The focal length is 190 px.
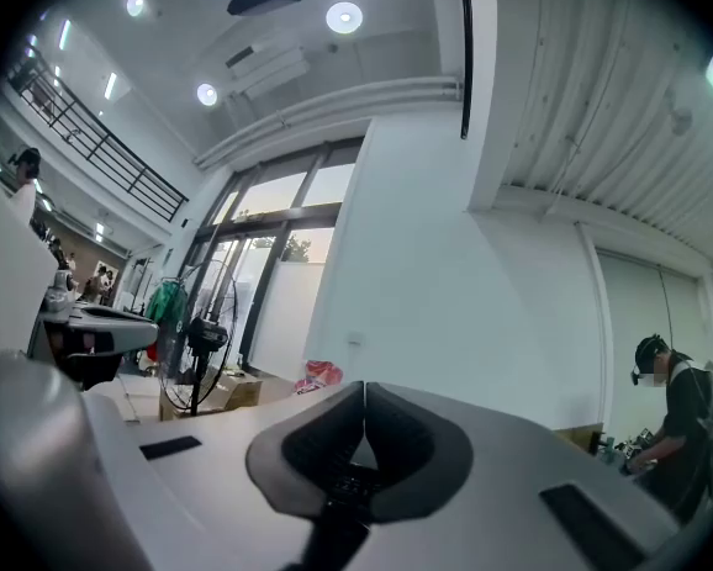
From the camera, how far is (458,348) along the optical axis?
3.637 feet

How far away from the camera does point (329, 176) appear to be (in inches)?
105.95

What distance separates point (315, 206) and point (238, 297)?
62.27 inches

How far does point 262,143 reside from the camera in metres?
3.211

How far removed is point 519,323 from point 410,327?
0.798 m

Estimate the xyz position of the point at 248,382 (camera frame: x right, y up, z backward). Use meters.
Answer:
(-0.880, -0.782, -1.299)

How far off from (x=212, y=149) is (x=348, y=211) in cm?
458.7

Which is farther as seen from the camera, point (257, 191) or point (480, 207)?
point (257, 191)

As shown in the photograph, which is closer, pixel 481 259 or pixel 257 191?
pixel 481 259

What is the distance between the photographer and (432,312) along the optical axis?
1241 mm

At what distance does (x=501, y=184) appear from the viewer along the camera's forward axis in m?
1.342

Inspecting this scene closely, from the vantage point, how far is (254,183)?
3.339 metres

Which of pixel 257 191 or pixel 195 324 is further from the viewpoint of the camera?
pixel 257 191

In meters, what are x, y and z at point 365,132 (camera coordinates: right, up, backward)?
(0.144, 2.714, -2.799)

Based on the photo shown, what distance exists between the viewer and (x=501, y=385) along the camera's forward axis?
93.9cm

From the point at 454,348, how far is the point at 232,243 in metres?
3.326

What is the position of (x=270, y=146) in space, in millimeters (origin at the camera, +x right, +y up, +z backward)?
(-1784, 2882, -3195)

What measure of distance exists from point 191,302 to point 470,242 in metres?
3.973

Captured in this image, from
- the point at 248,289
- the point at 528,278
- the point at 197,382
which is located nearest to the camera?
the point at 197,382

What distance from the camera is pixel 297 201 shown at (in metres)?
2.566

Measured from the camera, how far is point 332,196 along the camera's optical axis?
246.1 cm

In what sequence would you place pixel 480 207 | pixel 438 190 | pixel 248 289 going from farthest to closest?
pixel 248 289 > pixel 438 190 > pixel 480 207

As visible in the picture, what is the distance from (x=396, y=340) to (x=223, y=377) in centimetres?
156.1
